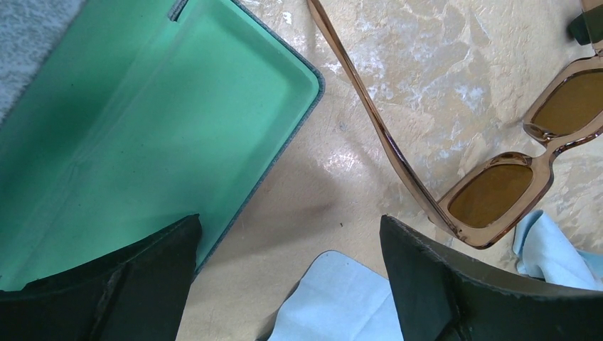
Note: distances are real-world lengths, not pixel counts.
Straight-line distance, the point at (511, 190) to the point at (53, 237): 23 centimetres.
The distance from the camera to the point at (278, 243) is 17 centimetres.
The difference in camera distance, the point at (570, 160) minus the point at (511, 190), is 6 centimetres.
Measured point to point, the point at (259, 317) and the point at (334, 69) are 15 centimetres apart.
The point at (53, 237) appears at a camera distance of 13 centimetres.
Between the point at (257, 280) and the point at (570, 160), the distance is 24 centimetres.
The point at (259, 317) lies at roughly 18 centimetres from the camera.
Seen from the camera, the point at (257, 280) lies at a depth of 17 centimetres.
